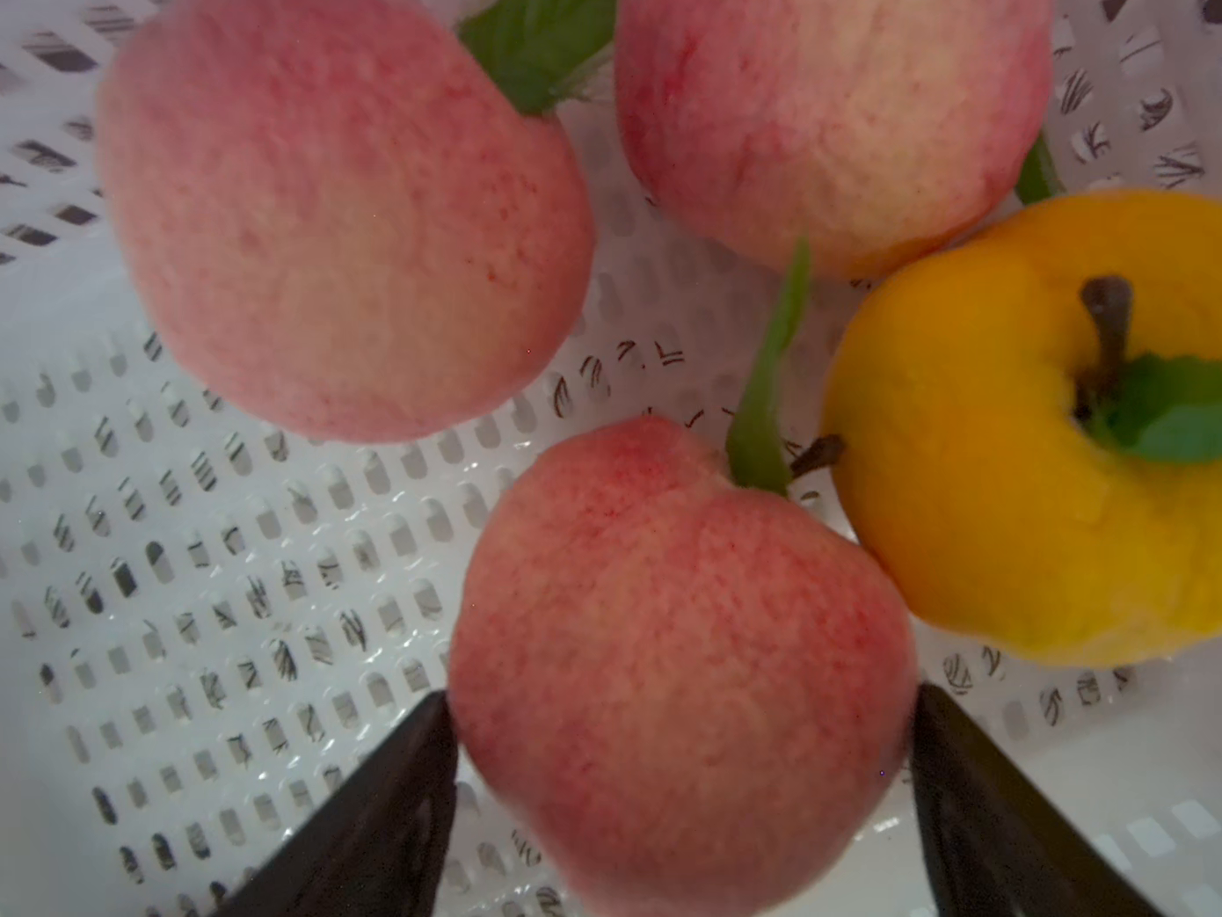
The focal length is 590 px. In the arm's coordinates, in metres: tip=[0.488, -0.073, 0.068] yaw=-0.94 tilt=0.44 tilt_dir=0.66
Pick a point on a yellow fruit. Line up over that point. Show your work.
Yellow fruit: at (1087, 466)
Going straight down, the gripper lands at: (685, 727)
Offset right in the image ≈ 0.053 m
Offset up in the image ≈ 0.042 m
Image right, in the arm's axes = (cos(yaw), sin(yaw)) = (cos(-0.94), sin(-0.94)) = (0.590, -0.808)
Image up, in the arm's axes = (-sin(yaw), cos(yaw)) = (0.808, 0.590)
Move = offset right × image right + offset up × image up = 0.053 × (0.590, -0.808) + 0.042 × (0.808, 0.590) = (0.065, -0.018) m
Goal = tip + move = (0.488, -0.073) + (0.065, -0.018) = (0.553, -0.091) m
Distance to move = √(0.065² + (-0.018)²) = 0.067 m
Lined up already (within 0.02 m)? 0.067 ≥ 0.02, so no
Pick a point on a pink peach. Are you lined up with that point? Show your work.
Pink peach: at (673, 647)
Going straight down, the gripper lands at: (685, 727)
Offset right in the image ≈ -0.001 m
Offset up in the image ≈ 0.021 m
Image right, in the arm's axes = (cos(yaw), sin(yaw)) = (cos(-0.94), sin(-0.94)) = (0.590, -0.808)
Image up, in the arm's axes = (-sin(yaw), cos(yaw)) = (0.808, 0.590)
Move = offset right × image right + offset up × image up = -0.001 × (0.590, -0.808) + 0.021 × (0.808, 0.590) = (0.016, 0.013) m
Goal = tip + move = (0.488, -0.073) + (0.016, 0.013) = (0.504, -0.060) m
Distance to move = √(0.016² + 0.013²) = 0.021 m
Lined up (within 0.02 m)? 0.021 ≥ 0.02, so no
